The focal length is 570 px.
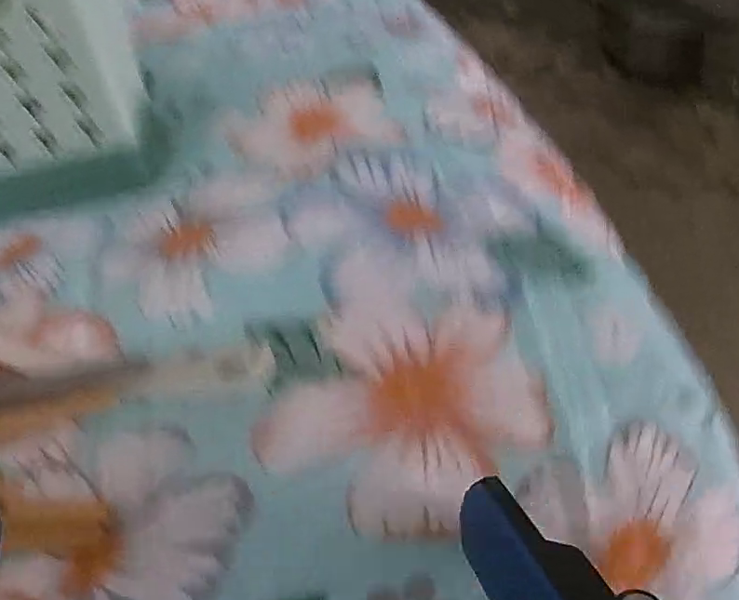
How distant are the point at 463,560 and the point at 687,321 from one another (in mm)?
832

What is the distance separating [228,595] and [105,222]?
0.14m

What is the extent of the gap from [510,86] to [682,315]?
0.69 m

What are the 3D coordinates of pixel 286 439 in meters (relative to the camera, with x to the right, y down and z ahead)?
(-0.019, 0.033, 0.133)

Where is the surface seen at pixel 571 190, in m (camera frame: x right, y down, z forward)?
(0.075, -0.040, 0.198)

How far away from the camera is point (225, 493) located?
0.406 feet

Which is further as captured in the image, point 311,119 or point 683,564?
point 311,119

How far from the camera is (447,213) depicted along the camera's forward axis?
0.18 meters

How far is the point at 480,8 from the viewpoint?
5.168 feet

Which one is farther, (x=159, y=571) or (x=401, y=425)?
(x=401, y=425)

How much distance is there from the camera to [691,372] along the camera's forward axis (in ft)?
0.47

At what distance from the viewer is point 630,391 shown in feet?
0.46

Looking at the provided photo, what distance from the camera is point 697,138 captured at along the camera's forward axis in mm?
1114

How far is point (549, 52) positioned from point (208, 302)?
58.18 inches

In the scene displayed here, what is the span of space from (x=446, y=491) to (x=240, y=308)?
3.02 inches

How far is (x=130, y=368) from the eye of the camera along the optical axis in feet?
0.48

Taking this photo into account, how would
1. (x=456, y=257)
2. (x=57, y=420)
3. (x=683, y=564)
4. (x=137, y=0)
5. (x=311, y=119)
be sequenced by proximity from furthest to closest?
1. (x=137, y=0)
2. (x=311, y=119)
3. (x=456, y=257)
4. (x=57, y=420)
5. (x=683, y=564)

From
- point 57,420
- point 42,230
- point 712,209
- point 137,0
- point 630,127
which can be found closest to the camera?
point 57,420

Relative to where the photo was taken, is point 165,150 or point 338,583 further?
point 165,150

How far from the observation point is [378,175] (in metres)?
0.19

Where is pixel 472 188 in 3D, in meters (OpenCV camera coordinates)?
(0.035, -0.036, 0.185)

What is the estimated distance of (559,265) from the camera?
163mm

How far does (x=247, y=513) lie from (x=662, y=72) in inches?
59.01
